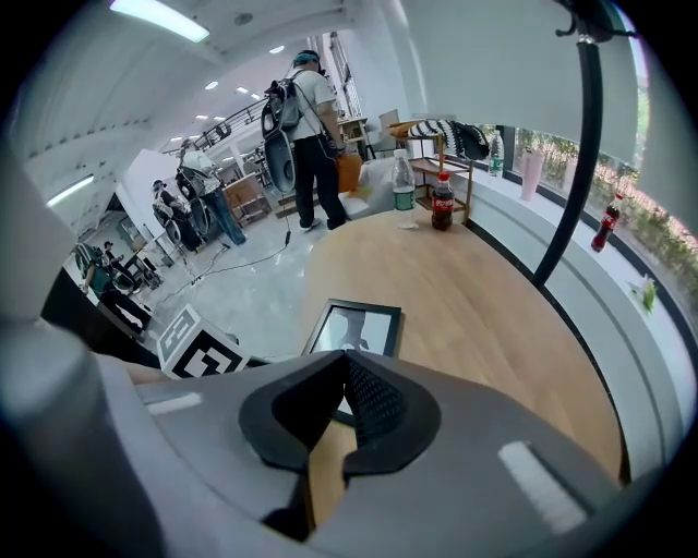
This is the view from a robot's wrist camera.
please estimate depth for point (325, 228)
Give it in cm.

Maybe 165.8 cm.

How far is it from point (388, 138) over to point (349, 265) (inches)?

Somewhere around 83.5 in.

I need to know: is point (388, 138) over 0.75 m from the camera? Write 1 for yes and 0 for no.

1

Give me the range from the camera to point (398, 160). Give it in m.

Depth: 0.374 m.

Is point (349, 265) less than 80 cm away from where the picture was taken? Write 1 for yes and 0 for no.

1

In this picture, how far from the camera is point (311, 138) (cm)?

That's 101.2 cm.

